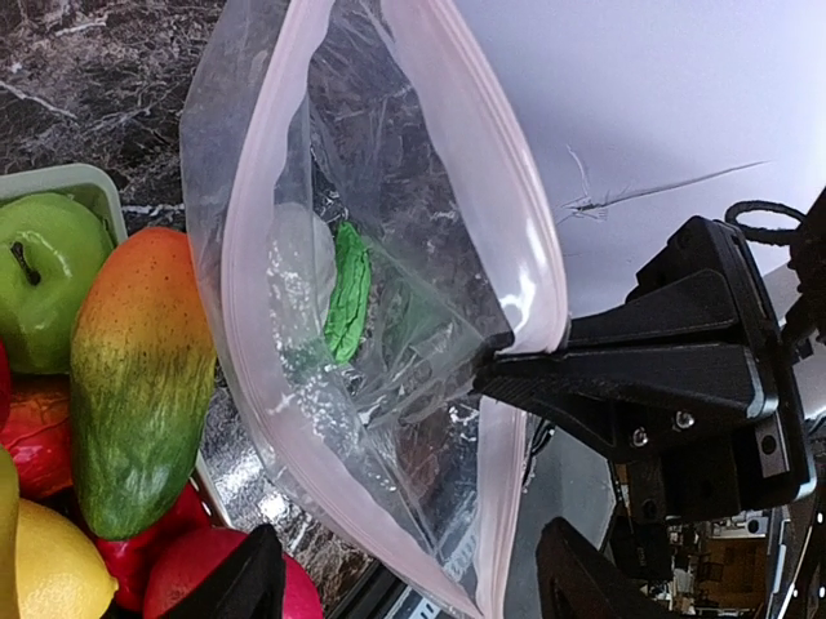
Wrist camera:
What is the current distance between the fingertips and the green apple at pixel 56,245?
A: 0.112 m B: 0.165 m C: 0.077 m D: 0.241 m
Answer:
B
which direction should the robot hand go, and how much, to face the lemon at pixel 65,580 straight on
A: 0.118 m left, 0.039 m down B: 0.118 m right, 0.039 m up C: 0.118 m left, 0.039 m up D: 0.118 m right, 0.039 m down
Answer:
A
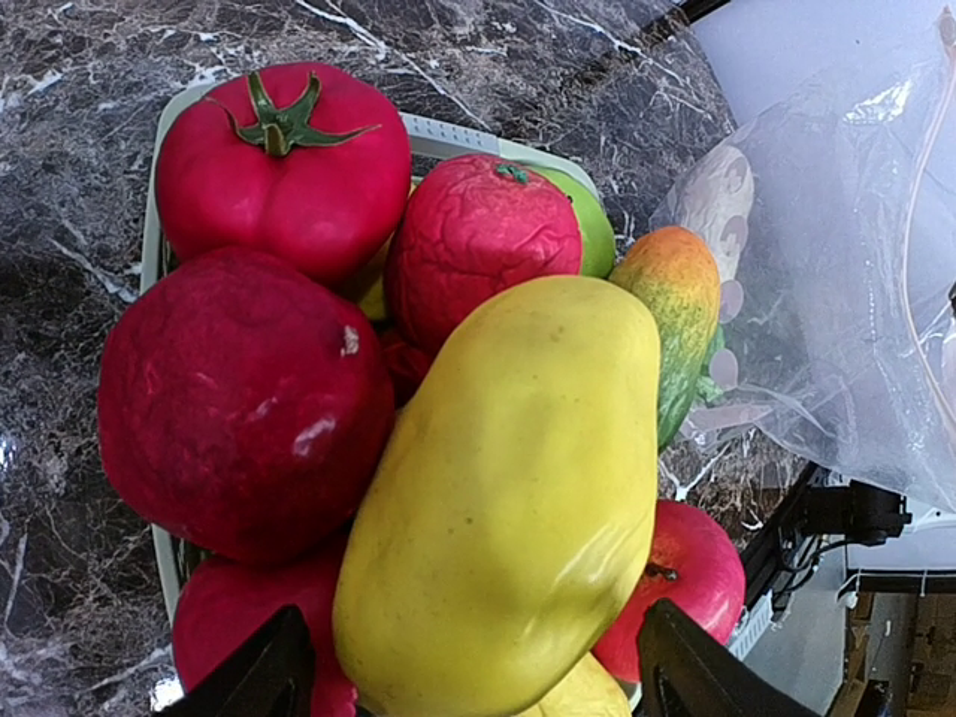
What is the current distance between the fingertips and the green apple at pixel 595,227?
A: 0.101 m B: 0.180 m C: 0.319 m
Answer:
B
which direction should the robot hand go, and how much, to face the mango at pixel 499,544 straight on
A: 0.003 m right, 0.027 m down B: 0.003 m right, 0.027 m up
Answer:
B
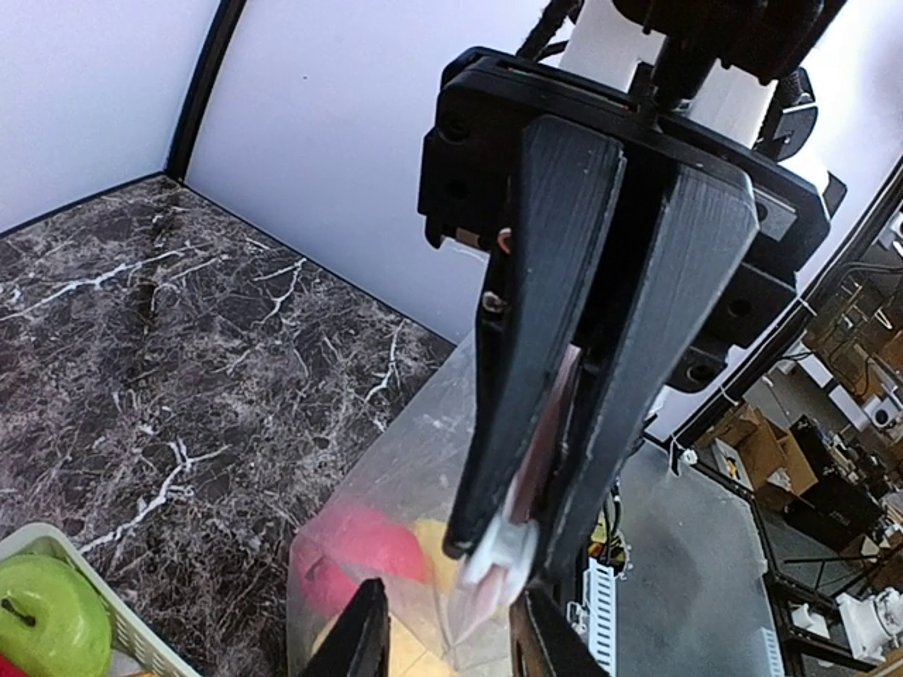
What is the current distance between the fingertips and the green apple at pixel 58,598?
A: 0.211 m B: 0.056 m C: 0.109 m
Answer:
A
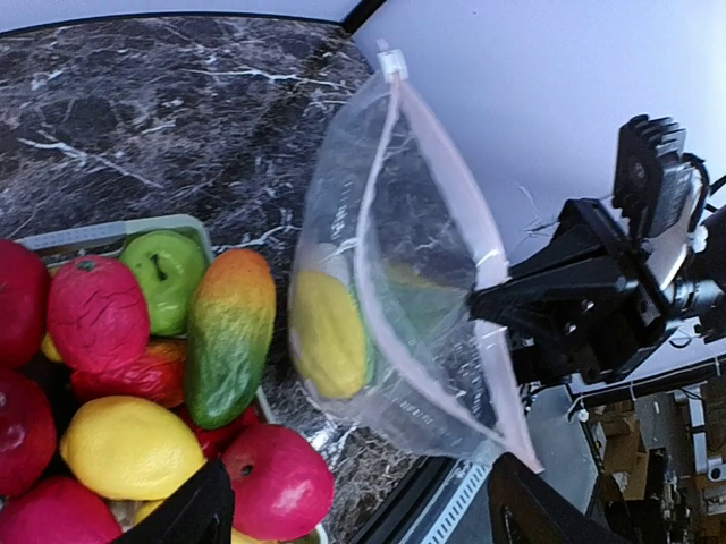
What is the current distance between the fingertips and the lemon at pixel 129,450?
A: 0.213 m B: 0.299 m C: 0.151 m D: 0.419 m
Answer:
C
